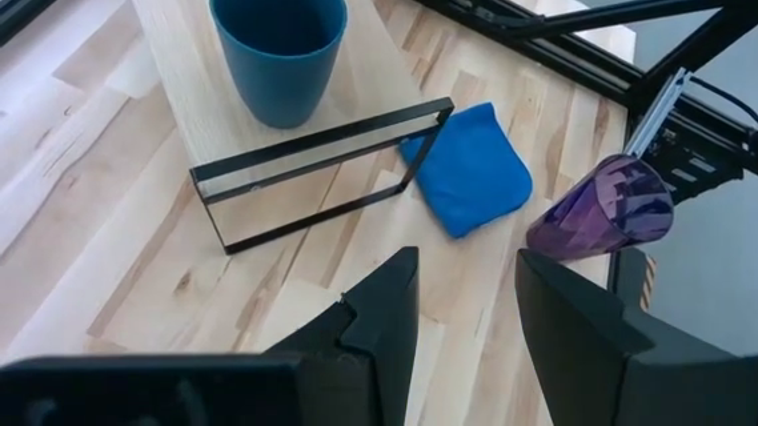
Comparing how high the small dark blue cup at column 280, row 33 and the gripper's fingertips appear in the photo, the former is higher.
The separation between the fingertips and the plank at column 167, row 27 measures 35.7 cm.
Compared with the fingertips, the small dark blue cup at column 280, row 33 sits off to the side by 11.9 cm left.
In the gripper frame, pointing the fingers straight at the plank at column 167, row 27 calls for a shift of 22.3 cm left and 6.2 cm up.
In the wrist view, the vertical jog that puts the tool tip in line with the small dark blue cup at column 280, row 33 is 5.6 cm up.
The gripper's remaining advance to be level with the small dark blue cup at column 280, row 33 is 23.4 cm.
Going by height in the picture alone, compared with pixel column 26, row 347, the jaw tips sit higher.
